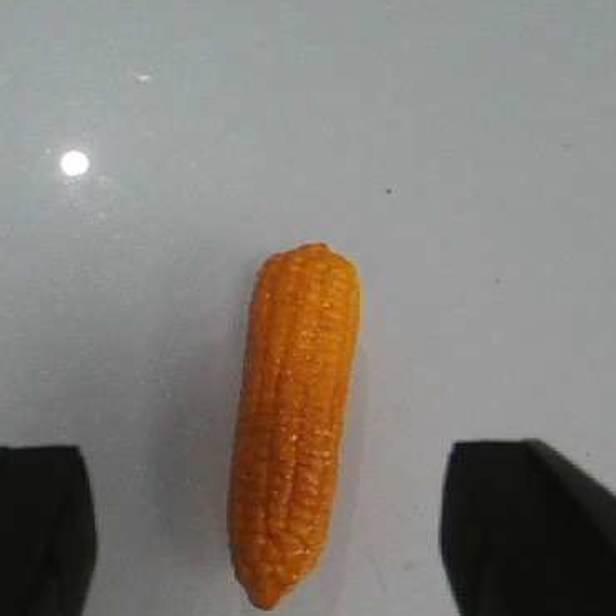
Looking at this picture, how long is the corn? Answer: close to 13.5 cm
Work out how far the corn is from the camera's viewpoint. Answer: Maybe 31.2 cm.
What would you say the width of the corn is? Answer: About 3.7 cm, judging by the image.
